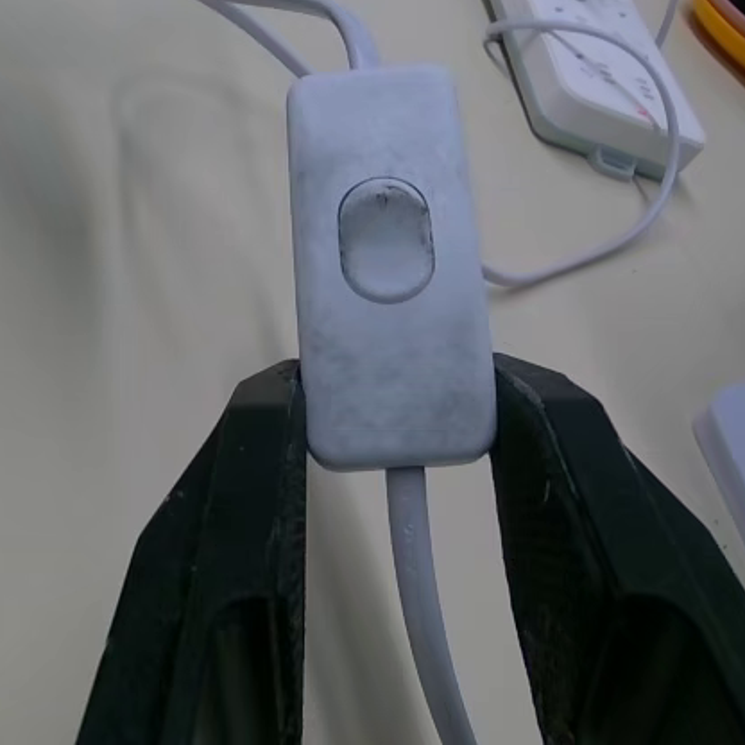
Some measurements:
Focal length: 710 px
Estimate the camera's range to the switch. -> The scene depth at the switch is 0.089 m.
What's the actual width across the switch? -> In reality, the switch is 0.012 m wide.
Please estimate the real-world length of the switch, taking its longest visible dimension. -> Along its longest axis, the switch measures 0.016 m.
